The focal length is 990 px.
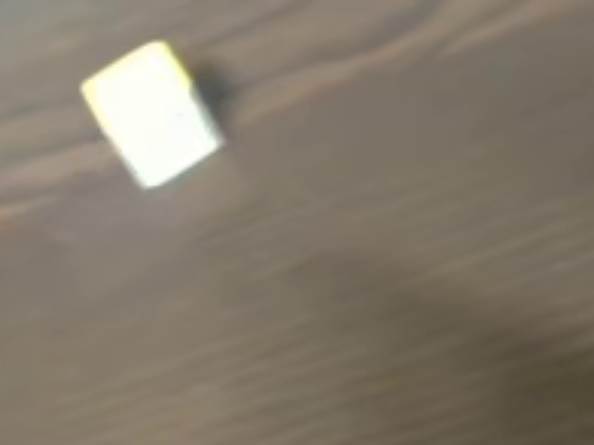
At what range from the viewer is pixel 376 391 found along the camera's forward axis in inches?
10.47

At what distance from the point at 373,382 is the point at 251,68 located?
0.131m

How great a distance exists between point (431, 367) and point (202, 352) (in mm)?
65

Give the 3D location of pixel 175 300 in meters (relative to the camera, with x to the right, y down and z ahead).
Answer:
(-0.038, 0.023, 0.301)

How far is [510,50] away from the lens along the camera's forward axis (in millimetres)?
321

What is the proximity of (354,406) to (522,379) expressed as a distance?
42 mm

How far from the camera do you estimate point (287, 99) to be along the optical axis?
33.7 cm

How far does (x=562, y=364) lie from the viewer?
257 mm

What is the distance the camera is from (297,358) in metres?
0.278

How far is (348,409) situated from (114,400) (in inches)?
2.74

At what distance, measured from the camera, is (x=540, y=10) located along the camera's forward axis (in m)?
0.326

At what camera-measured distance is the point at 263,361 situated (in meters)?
0.281

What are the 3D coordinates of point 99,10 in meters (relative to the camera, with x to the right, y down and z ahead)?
(-0.082, -0.088, 0.398)

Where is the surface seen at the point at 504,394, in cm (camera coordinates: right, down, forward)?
(4.9, 4.2, 25.6)

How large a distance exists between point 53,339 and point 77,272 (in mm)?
24

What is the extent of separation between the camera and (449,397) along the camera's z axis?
25.9cm

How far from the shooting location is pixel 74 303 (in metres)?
0.312

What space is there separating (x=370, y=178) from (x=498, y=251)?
47 millimetres
